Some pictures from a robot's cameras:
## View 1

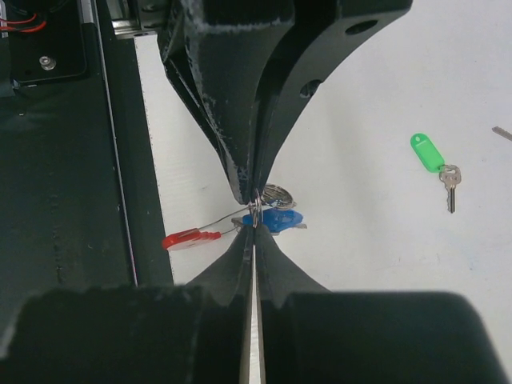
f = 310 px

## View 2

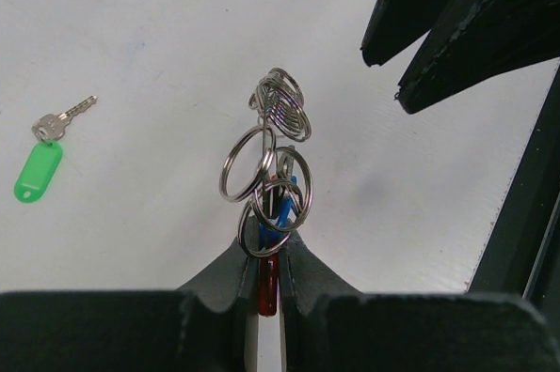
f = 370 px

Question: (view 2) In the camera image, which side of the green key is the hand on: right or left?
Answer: right

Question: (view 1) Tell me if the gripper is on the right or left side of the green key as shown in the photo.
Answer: left

